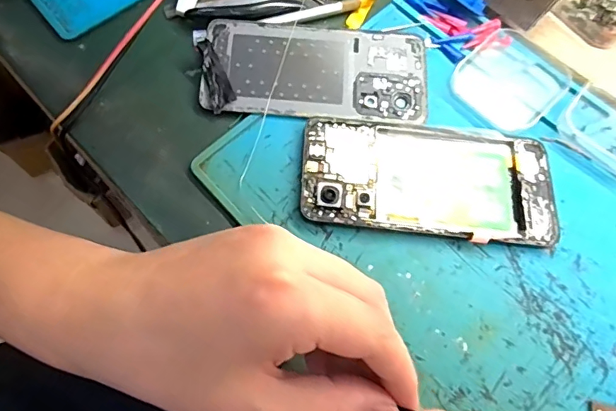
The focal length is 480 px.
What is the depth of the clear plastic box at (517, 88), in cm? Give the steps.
Opposite edges: (471, 52), (546, 114)
Actual span across the line of sight ≈ 6.9 cm
Apparent span = √((546 - 471)² + (114 - 52)²) = 97 px
Depth = focal length × actual span / apparent span = 480 × 6.9 / 97 = 34.1 cm
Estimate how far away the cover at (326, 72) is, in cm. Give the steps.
Opposite edges: (202, 65), (426, 78)
Actual span across the line of sight ≈ 16.1 cm
Apparent span = √((426 - 202)² + (78 - 65)²) = 224 px
Depth = focal length × actual span / apparent span = 480 × 16.1 / 224 = 34.5 cm
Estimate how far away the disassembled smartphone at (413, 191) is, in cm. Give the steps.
Opposite edges: (301, 168), (553, 197)
Actual span across the line of sight ≈ 16.5 cm
Apparent span = √((553 - 301)² + (197 - 168)²) = 254 px
Depth = focal length × actual span / apparent span = 480 × 16.5 / 254 = 31.2 cm
